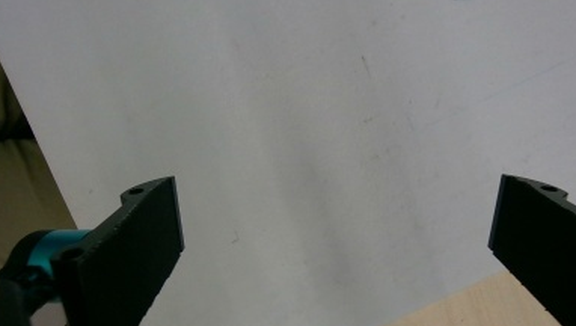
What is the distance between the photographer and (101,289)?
0.215 feet

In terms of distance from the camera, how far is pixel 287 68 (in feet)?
0.775

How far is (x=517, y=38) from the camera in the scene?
236 mm

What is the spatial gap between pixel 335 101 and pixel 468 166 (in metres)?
0.109

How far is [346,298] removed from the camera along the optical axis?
9.26 inches

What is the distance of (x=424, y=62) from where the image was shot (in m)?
0.236

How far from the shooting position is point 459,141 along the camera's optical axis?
236mm

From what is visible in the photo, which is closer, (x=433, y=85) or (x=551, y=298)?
(x=551, y=298)

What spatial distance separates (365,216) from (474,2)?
6.96 inches

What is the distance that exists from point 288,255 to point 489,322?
0.532 ft

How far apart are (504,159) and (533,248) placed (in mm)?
187

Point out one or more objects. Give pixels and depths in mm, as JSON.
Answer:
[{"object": "white sheet", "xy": [320, 123], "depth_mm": 236}]

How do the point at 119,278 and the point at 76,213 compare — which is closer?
the point at 119,278

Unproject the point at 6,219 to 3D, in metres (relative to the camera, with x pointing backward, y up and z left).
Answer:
(-0.345, -0.058, 0.289)

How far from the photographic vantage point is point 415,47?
0.236m

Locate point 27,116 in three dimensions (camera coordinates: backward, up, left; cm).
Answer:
(-23.6, 3.2, 18.3)

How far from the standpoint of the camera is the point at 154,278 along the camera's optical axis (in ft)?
0.281
